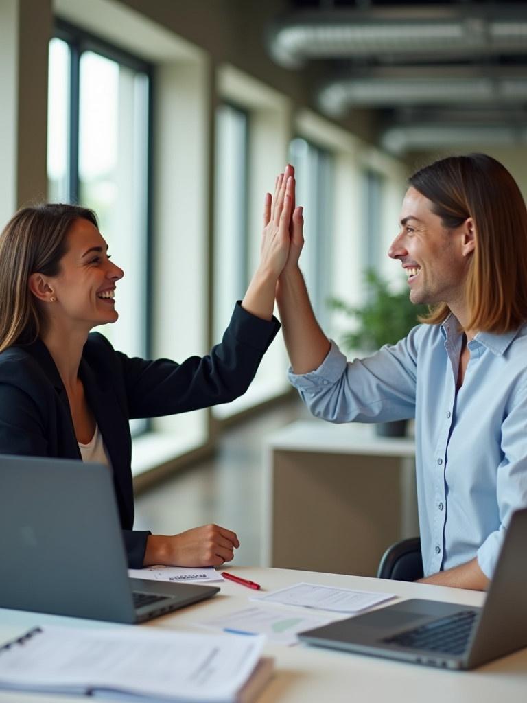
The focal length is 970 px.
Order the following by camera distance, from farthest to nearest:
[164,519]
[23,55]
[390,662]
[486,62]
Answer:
[486,62], [164,519], [23,55], [390,662]

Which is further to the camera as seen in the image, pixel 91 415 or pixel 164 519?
pixel 164 519

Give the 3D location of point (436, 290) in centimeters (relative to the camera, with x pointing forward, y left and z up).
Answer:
(230, -41, 14)

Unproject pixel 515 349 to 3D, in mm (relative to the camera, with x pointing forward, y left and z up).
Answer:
(2145, -559, 4)

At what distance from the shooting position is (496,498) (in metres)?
2.14

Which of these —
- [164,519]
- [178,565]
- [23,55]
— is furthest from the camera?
[164,519]

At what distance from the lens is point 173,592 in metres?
1.74

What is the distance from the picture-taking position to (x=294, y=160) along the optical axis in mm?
10750

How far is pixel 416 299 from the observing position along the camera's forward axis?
235cm

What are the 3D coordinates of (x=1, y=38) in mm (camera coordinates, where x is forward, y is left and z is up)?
(4285, 1162, 1387)

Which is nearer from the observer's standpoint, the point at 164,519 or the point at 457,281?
the point at 457,281

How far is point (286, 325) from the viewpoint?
8.12 feet

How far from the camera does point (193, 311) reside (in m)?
7.20

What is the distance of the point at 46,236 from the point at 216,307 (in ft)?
21.3

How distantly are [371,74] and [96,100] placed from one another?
403 cm

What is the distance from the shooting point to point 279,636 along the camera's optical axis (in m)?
1.54

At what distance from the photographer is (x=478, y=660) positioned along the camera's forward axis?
4.68ft

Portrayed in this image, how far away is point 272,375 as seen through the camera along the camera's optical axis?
416 inches

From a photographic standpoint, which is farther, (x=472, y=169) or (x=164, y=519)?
(x=164, y=519)

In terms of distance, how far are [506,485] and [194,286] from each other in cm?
530

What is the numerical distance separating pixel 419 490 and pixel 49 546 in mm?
1094

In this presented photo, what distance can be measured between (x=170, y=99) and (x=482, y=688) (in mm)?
6241

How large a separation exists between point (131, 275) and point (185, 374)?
15.3 feet
